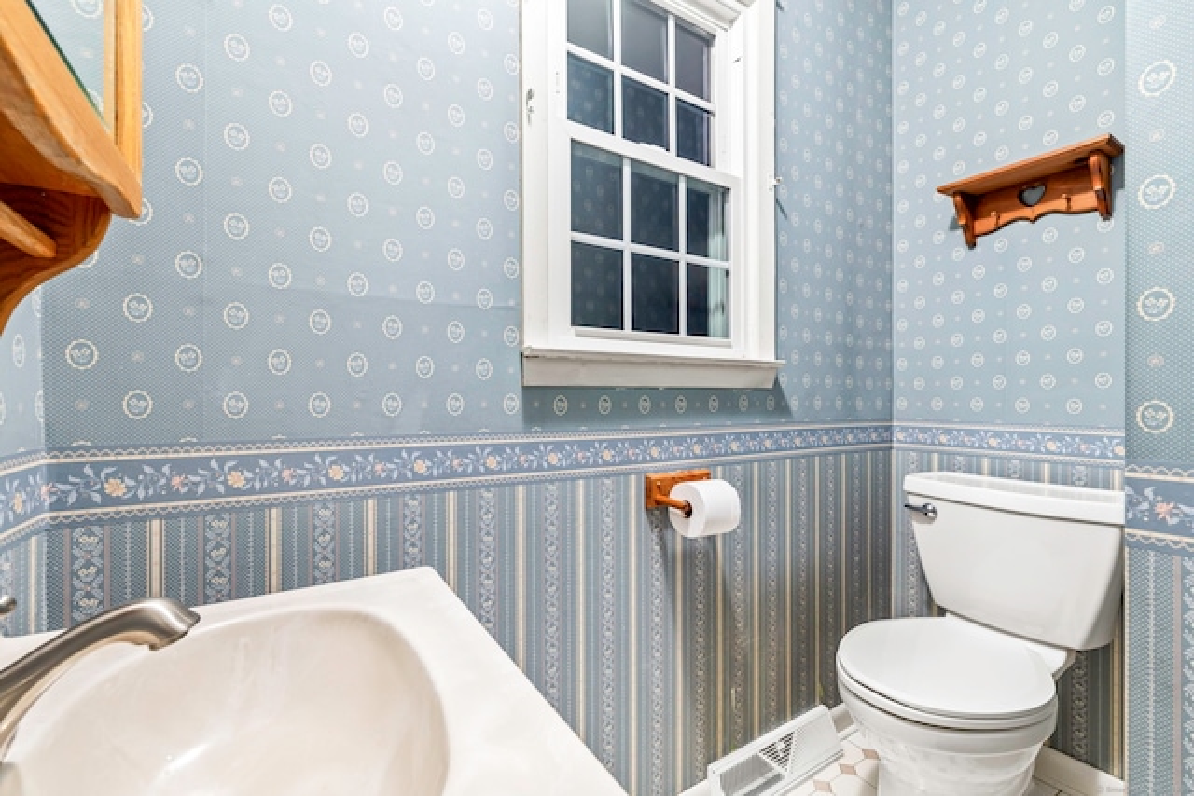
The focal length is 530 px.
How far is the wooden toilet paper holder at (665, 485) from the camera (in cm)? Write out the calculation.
Opposite edges: (644, 477), (710, 477)
True size ≈ 15.5 cm
Size in the image = 710 - 644 = 66 px
Distance from the camera = focal length * true size / size in the image = 530 * 15.5 / 66 = 124.5 cm
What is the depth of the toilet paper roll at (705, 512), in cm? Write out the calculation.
Opposite edges: (668, 510), (741, 509)
True size ≈ 16.3 cm
Size in the image = sqrt((741 - 668)^2 + (510 - 509)^2) = 73 px
Distance from the camera = focal length * true size / size in the image = 530 * 16.3 / 73 = 118.3 cm
